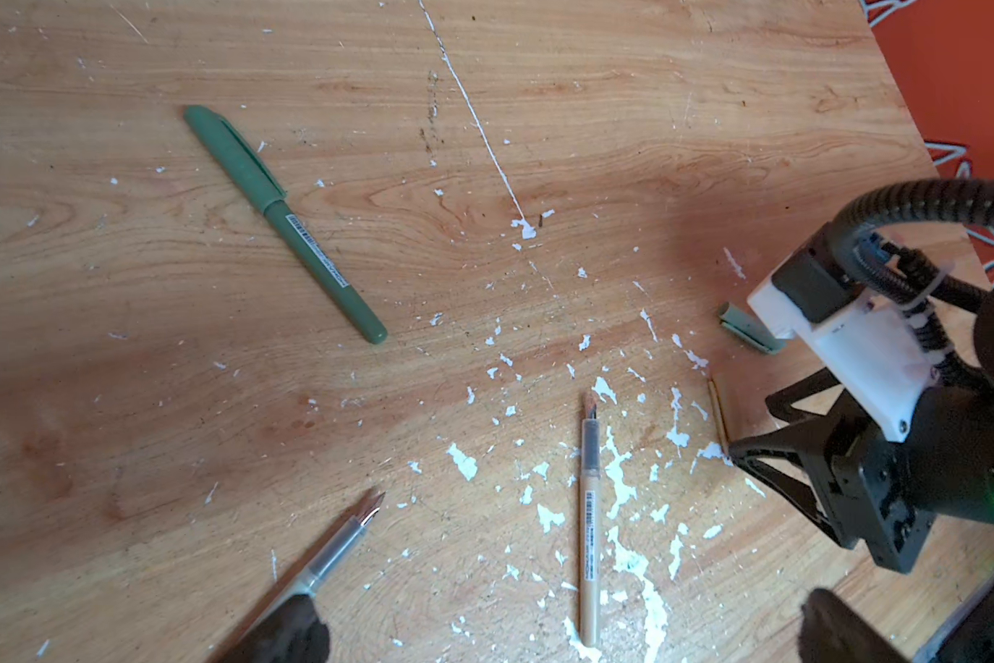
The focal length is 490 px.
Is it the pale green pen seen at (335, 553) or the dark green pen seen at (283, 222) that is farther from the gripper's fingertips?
dark green pen

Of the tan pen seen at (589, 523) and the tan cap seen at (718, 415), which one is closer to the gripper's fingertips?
tan pen

